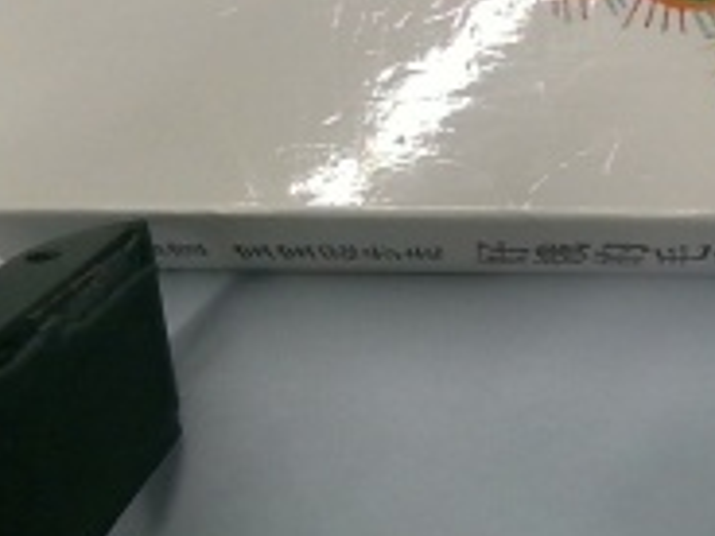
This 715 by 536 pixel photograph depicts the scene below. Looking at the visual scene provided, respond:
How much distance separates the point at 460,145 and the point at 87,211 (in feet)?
0.12

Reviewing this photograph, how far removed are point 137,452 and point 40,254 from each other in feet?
0.06

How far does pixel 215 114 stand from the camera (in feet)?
0.31

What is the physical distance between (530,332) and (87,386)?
0.149 ft

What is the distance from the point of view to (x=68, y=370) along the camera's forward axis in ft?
0.23

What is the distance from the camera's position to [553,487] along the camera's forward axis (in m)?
0.09

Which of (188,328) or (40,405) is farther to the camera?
(188,328)

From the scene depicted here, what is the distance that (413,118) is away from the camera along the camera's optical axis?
0.294 feet

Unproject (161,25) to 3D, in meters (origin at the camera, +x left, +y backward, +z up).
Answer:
(0.020, -0.095, 0.026)

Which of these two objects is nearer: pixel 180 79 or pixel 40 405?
pixel 40 405

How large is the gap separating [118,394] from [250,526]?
23 mm

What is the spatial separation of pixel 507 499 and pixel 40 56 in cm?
6.6

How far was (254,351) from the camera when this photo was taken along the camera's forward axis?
99 mm

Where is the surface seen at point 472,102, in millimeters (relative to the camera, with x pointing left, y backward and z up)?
(-12, -89, 18)

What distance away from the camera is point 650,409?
3.45 inches

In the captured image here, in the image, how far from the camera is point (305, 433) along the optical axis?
3.69 inches

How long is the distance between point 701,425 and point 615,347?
13 mm

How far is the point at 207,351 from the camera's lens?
99mm

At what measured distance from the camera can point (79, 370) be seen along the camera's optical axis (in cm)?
7.2

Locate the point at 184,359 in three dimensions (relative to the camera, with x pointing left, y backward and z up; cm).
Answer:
(1.8, -10.0, -1.0)
